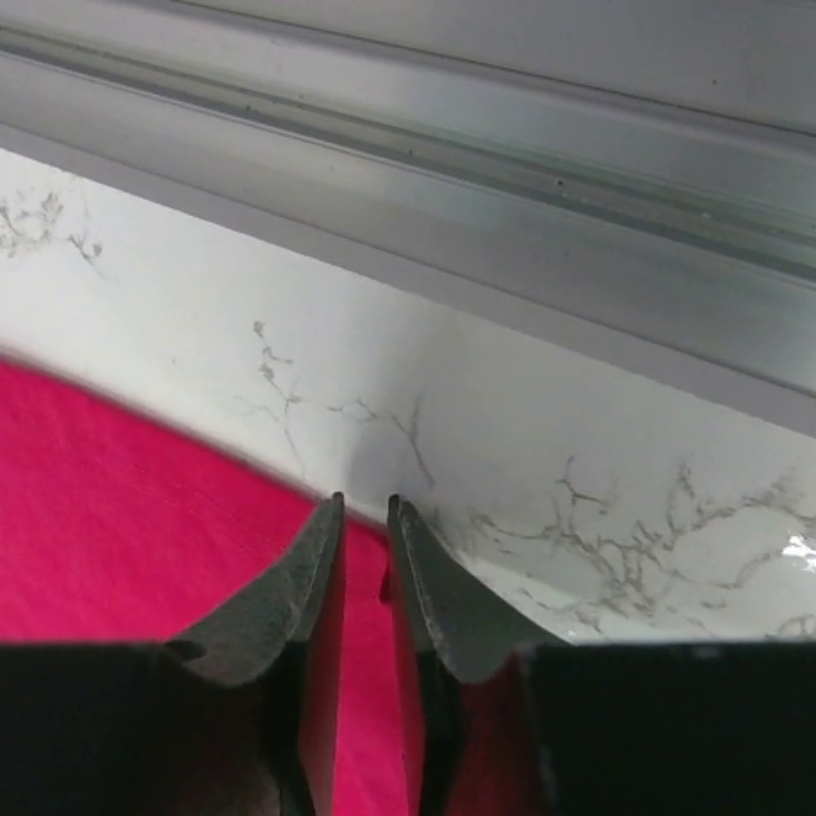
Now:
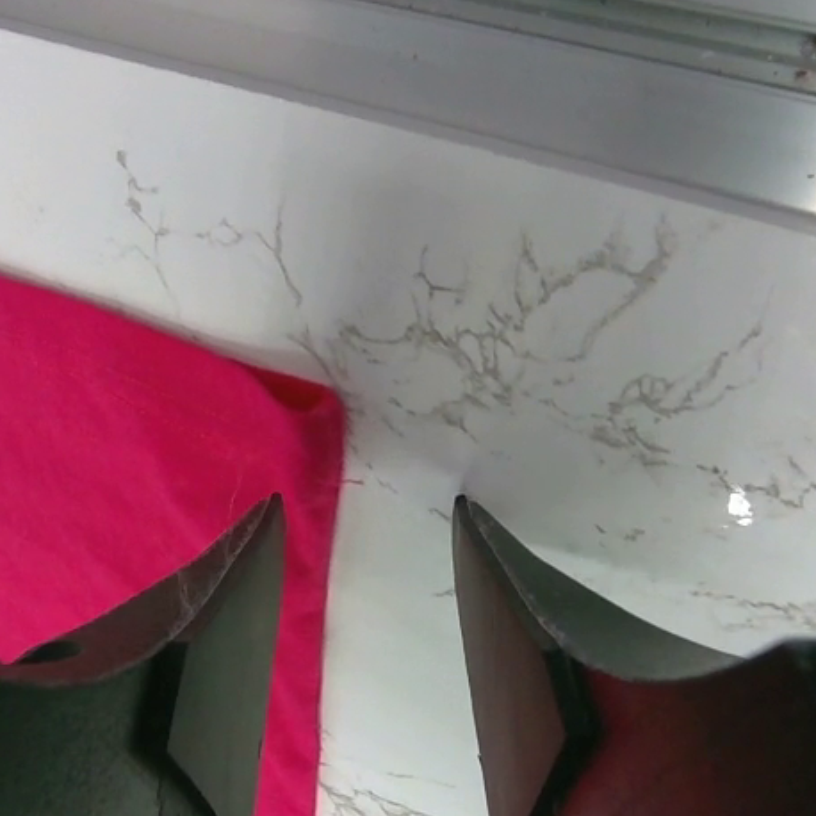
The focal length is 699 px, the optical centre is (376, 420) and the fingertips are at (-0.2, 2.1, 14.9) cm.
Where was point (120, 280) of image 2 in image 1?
[247, 435]
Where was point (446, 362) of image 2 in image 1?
[584, 565]
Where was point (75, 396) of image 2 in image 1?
[194, 532]
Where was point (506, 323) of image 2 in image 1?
[655, 540]
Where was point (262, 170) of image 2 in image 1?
[403, 360]
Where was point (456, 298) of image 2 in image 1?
[601, 509]
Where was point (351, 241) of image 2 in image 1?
[492, 439]
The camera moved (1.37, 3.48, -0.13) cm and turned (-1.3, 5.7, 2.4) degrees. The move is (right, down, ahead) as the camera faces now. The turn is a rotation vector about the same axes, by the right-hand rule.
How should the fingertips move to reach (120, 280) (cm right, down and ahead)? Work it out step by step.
Match in image 1: (247, 435)
Lens distortion: small
With the camera's turn undone = (247, 435) rotated by (1.3, -5.7, -2.4) degrees = (174, 426)
Shift in y = 426 − 280 = 146 px
Pixels from centre = 426 − 420 = 6 px
Depth = (focal length × move down − pixels from centre × move ahead) ÷ shift = (699 × 3.48 − 6 × (-0.13)) ÷ 146 = (2432.52 − (-0.78)) ÷ 146 = 2433.3 ÷ 146 = 16.7 cm
Right of the camera = (x − centre x) × depth ÷ focal length = (120 − 376) × 16.7 ÷ 699 = -6.1 cm
Down from the camera = (y − centre y) × depth ÷ focal length = (280 − 420) × 16.7 ÷ 699 = -3.3 cm
From the fingertips = (right, down, depth) − fingertips = (-6.1, -3.3, 16.7) − (-0.2, 2.1, 14.9) = (-5.9, -5.4, 1.8) cm
If I closed now, would that point be between the fingertips? no
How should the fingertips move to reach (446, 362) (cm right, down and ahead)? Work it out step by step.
Match in image 1: (584, 565)
Lens distortion: small
With the camera's turn undone = (584, 565) rotated by (1.3, -5.7, -2.4) degrees = (515, 538)
Shift in y = 538 − 362 = 176 px
Pixels from centre = 538 − 420 = 118 px
Depth = (focal length × move down − pixels from centre × move ahead) ÷ shift = (699 × 3.48 − 118 × (-0.13)) ÷ 176 = (2432.52 − (-15.34)) ÷ 176 = 2447.86 ÷ 176 = 13.9 cm
Right of the camera = (x − centre x) × depth ÷ focal length = (446 − 376) × 13.9 ÷ 699 = 1.4 cm
Down from the camera = (y − centre y) × depth ÷ focal length = (362 − 420) × 13.9 ÷ 699 = -1.2 cm
From the fingertips = (right, down, depth) − fingertips = (1.4, -1.2, 13.9) − (-0.2, 2.1, 14.9) = (1.6, -3.3, -1.0) cm
If I closed now, would that point be between the fingertips? no
